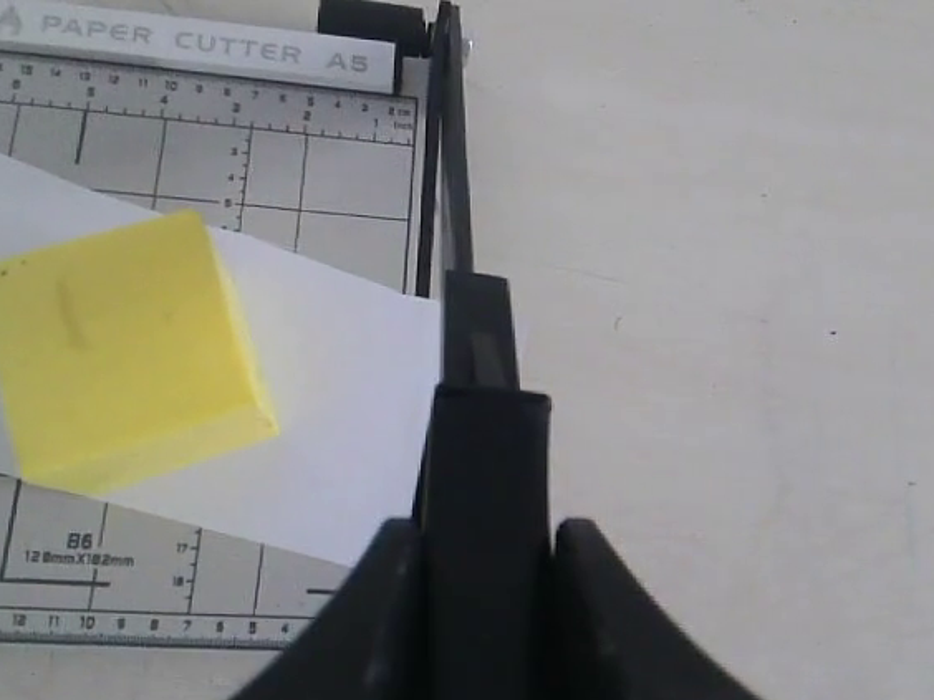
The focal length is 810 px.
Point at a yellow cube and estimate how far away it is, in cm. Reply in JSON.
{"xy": [116, 330], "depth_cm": 21.6}
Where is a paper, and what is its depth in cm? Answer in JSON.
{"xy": [348, 346], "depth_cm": 28.2}
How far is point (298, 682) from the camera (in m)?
0.071
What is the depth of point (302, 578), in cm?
26.3
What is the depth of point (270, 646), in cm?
25.8
